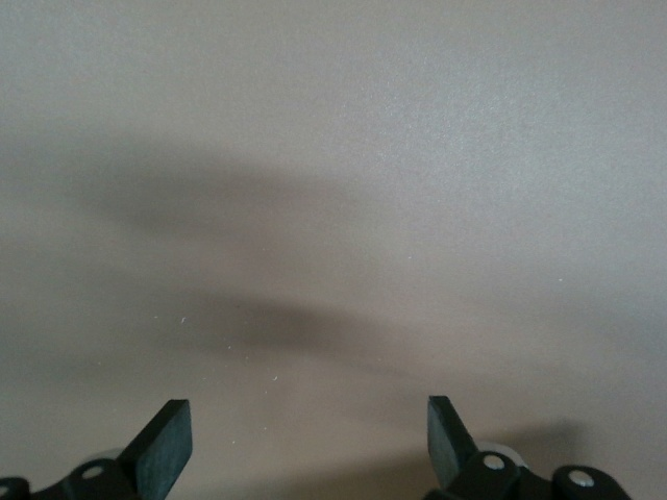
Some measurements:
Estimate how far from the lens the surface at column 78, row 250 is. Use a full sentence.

The surface at column 78, row 250 is at a depth of 22.0cm.

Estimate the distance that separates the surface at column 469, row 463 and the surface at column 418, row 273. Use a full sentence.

The straight-line distance between the surface at column 469, row 463 and the surface at column 418, row 273 is 13.1cm.

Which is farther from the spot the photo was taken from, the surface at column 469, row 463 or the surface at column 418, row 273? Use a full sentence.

From the camera's viewpoint, the farther of the surface at column 469, row 463 and the surface at column 418, row 273 is the surface at column 418, row 273.

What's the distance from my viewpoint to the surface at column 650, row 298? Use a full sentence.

Relative to the camera, the surface at column 650, row 298 sits at a depth of 23.6cm.

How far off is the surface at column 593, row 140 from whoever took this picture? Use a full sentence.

The surface at column 593, row 140 lies at roughly 21.3cm from the camera.

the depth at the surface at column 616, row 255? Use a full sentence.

Relative to the camera, the surface at column 616, row 255 sits at a depth of 22.9cm.

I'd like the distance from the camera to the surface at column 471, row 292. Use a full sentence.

The surface at column 471, row 292 appears at a camera distance of 23.2cm.

